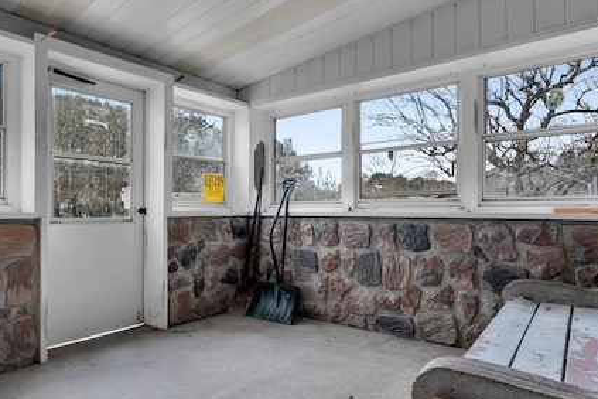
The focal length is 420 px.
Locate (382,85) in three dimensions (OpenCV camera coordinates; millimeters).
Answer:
(718, -995, 3765)

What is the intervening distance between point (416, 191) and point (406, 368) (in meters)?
1.49

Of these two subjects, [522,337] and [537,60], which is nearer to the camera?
[522,337]

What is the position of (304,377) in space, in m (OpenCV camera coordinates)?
(0.03, 1.08, 2.53)

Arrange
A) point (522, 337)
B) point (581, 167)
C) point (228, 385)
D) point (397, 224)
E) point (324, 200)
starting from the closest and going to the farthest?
point (522, 337)
point (228, 385)
point (581, 167)
point (397, 224)
point (324, 200)

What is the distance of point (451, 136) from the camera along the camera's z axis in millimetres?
3466

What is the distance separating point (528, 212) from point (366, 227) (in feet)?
3.93

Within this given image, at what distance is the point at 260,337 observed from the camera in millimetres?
3318

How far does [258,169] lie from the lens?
4.44 meters

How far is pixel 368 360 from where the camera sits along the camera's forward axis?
2860 mm

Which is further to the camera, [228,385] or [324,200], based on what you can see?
[324,200]

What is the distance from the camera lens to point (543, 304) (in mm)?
2305

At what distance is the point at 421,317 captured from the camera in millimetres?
3332

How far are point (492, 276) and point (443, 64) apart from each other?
63.4 inches

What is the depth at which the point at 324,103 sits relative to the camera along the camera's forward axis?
13.7 ft

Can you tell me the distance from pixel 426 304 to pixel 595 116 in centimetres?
172

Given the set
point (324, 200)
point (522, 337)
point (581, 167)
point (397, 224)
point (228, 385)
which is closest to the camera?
point (522, 337)

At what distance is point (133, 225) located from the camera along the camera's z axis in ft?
11.7

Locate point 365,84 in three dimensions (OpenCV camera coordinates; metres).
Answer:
(0.57, -1.01, 3.74)

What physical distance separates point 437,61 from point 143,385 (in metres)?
3.03

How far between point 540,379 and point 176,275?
313cm

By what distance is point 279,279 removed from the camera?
4113 mm
